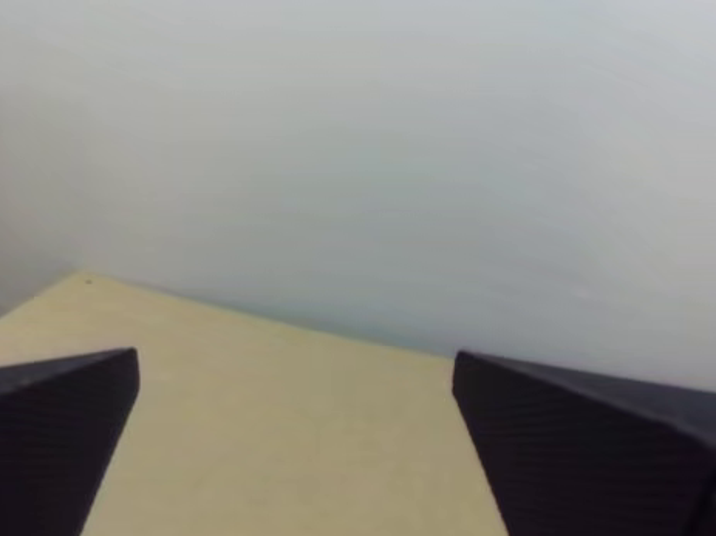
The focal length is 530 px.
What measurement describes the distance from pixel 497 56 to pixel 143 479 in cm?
52.1

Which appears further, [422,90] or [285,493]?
[422,90]

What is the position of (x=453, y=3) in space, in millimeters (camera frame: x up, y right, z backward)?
(281, 110, -519)

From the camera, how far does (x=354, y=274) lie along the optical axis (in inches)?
23.18

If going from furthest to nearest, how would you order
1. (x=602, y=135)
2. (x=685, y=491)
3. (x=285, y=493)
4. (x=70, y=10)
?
(x=602, y=135)
(x=70, y=10)
(x=285, y=493)
(x=685, y=491)

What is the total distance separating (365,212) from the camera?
0.572m

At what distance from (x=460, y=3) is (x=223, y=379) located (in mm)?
446

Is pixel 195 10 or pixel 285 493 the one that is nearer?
pixel 285 493

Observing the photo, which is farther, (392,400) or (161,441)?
(392,400)

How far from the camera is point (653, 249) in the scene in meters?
0.621

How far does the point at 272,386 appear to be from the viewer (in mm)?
379

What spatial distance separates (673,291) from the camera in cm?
64.1

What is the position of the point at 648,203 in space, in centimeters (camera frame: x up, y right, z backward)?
(7.5, 37.2, -60.3)

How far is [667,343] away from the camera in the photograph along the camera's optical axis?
66.1 cm

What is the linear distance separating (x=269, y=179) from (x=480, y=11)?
29.6 centimetres

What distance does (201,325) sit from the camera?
439mm

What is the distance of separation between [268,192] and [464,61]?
0.840 ft

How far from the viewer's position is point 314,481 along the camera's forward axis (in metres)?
0.290

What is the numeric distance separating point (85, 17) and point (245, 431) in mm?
469

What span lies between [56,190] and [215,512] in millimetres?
447

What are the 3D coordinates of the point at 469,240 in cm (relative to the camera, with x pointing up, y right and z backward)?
(3.0, 12.6, -59.2)

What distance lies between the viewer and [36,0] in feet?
1.535

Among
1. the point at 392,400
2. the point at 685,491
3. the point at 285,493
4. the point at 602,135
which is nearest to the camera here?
the point at 685,491
